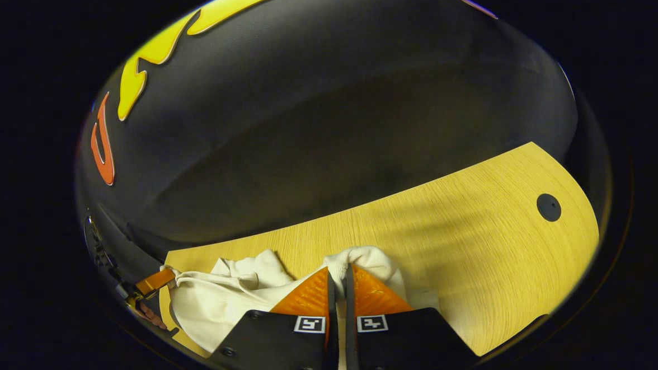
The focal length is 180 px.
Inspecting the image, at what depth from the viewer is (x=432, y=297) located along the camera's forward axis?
0.384ft

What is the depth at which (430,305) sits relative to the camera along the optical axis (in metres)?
0.108

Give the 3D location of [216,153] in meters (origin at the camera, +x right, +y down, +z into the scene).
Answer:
(-0.140, -0.045, 0.189)

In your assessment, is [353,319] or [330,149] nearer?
[353,319]

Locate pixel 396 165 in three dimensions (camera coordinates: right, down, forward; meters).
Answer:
(0.088, -0.030, 0.222)

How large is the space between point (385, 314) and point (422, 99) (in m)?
0.218

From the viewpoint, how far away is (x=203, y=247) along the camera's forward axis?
337 millimetres

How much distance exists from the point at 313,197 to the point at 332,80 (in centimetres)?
17.2

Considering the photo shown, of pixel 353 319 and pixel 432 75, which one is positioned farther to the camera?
pixel 432 75

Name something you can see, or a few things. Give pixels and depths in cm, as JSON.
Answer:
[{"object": "bench", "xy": [457, 248], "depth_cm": 15.1}]

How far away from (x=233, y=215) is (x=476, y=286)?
0.357 metres

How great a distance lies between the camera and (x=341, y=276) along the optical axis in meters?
0.114

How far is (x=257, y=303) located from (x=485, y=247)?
270mm

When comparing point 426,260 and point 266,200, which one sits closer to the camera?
point 426,260

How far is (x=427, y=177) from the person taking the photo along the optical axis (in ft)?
0.790

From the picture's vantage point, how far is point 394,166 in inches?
8.77

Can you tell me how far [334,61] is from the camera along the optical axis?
0.131 metres

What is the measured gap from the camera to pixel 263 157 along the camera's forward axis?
0.199 metres
